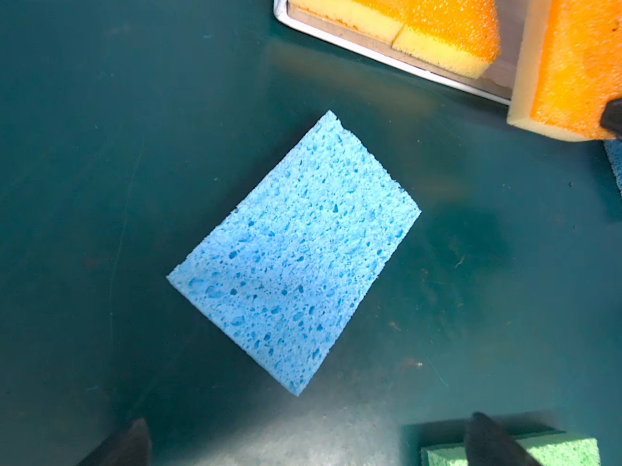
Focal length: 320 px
Q: For horizontal centring in the photo, must the green sponge located at (565, 454) travel left or right?
A: left
Q: Determine if the blue sponge located at (280, 275) sits right or left of the green sponge located at (565, 454) in the picture.
A: left
Q: Direction in the image for moving the blue sponge located at (280, 275) to the green sponge located at (565, 454)? Answer up or down.
A: down
